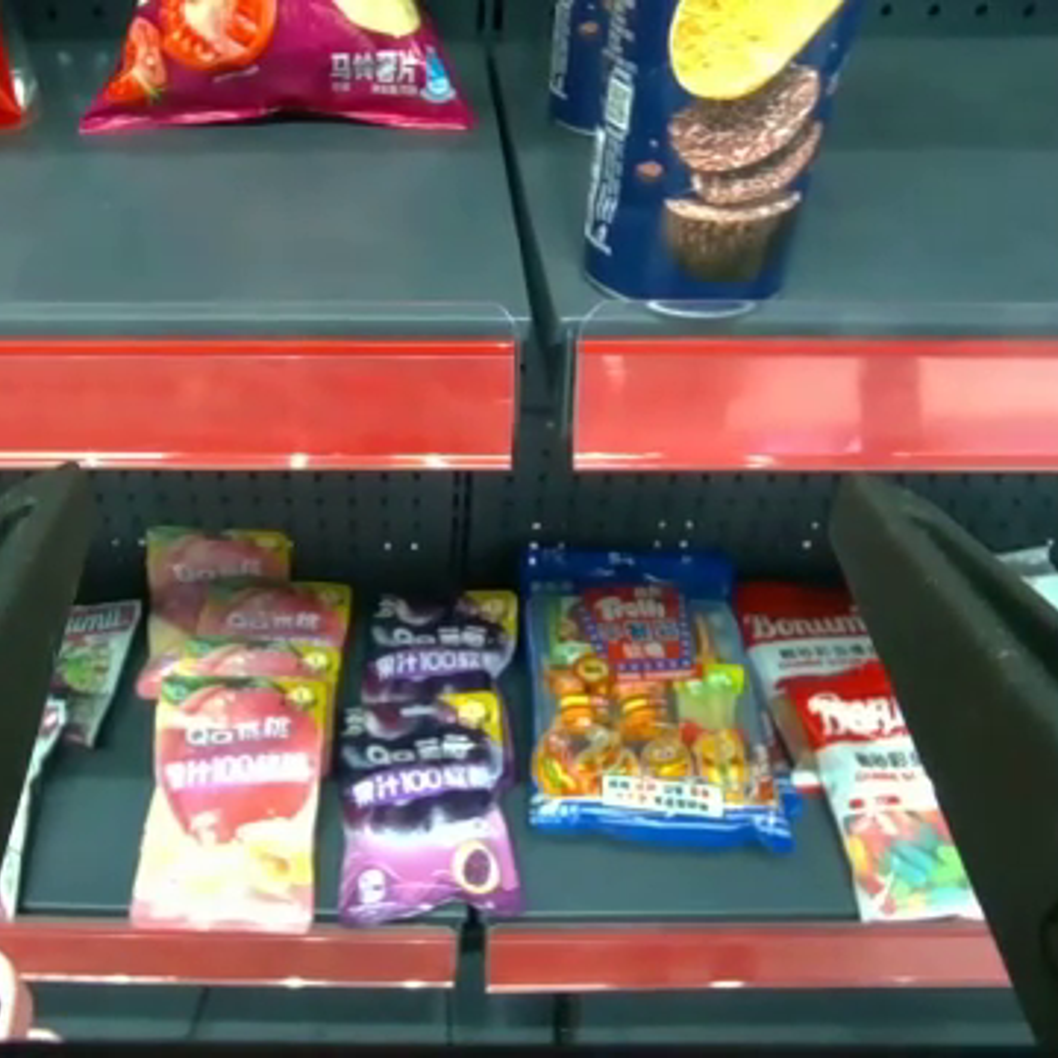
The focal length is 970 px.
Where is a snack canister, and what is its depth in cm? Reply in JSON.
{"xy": [727, 63], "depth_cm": 25.4}
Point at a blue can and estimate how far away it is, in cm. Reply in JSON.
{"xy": [577, 72], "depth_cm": 40.3}
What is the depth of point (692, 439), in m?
0.301
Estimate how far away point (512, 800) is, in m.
0.616
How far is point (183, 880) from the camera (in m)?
0.577
